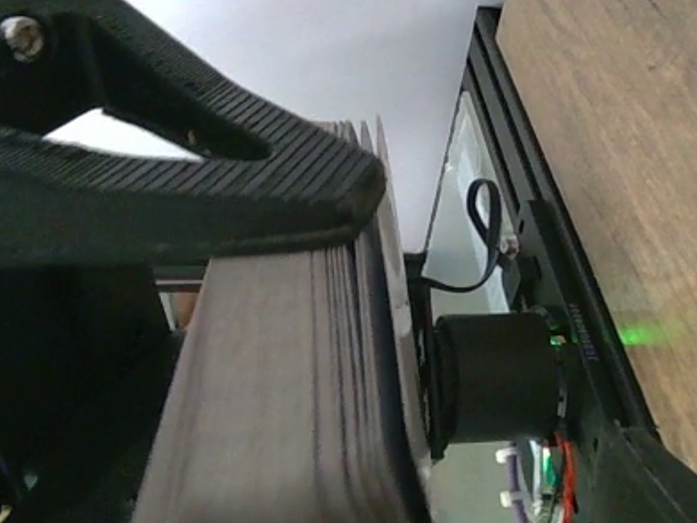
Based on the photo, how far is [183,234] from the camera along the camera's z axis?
0.292 feet

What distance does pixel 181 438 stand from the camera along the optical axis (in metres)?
0.07

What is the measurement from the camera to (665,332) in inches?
10.27

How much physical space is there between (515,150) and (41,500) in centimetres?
35.4

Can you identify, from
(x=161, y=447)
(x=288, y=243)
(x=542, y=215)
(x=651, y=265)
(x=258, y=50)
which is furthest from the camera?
(x=258, y=50)

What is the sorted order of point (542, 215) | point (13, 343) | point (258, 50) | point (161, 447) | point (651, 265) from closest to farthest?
point (161, 447) → point (13, 343) → point (651, 265) → point (542, 215) → point (258, 50)

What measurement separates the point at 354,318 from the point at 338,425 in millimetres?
15

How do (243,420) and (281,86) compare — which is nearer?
(243,420)

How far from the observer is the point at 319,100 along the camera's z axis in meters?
0.58

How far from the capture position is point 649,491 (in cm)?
7.4

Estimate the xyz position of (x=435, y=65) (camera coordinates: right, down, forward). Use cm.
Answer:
(7.2, -16.3, 56.4)

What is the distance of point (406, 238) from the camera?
0.71 meters

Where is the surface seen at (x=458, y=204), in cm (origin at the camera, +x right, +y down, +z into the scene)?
(9.3, -4.9, 58.4)

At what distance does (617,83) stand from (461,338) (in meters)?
0.14

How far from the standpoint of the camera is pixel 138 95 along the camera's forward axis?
0.12 m

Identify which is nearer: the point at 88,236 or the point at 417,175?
the point at 88,236

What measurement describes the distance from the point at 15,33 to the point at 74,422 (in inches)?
3.40

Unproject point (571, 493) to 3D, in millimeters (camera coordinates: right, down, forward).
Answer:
(102, 107, 318)

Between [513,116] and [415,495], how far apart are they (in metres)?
0.41

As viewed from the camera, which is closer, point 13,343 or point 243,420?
point 243,420

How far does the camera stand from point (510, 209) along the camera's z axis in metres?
0.45

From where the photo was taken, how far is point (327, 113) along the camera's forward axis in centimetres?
59.4
